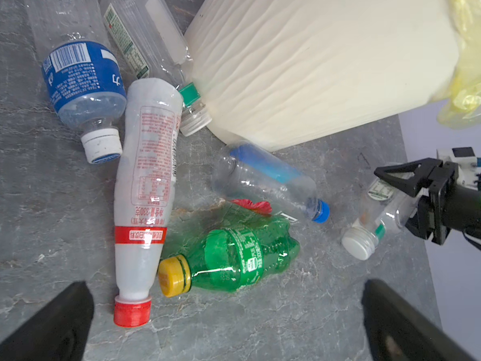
Hauling the yellow cap at pixel (174, 273) over to the blue-labelled bottle at pixel (80, 68), which side of the yellow cap at pixel (174, 273) is the trailing side, left or right?
right
If I put my fingers on the left side of the blue-labelled bottle at pixel (80, 68), from the camera's view, are they between the blue-labelled bottle at pixel (80, 68) and the yellow cap at pixel (174, 273)?
no
If this photo were printed and then turned round through a half circle, which side would the white red-capped bottle at pixel (144, 191) be on, right or left?
right
From the camera's perspective, should a hand pushing the white red-capped bottle at pixel (144, 191) sideways away from the gripper start on its right or left side?
right
